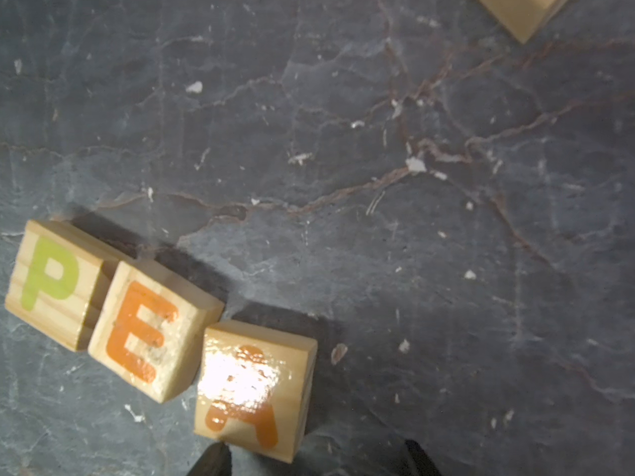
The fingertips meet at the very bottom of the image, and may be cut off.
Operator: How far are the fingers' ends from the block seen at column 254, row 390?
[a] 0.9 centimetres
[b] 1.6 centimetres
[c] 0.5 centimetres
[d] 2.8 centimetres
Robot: d
